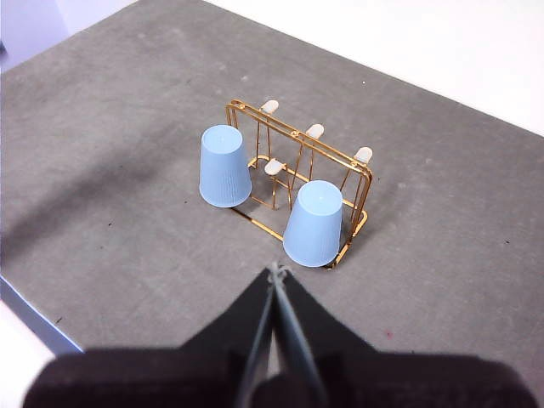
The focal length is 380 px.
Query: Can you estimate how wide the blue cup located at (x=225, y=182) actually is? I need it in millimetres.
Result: 64 millimetres
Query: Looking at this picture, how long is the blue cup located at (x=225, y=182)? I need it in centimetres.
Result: 12.3 centimetres
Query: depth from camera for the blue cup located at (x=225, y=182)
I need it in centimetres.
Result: 54.1 centimetres
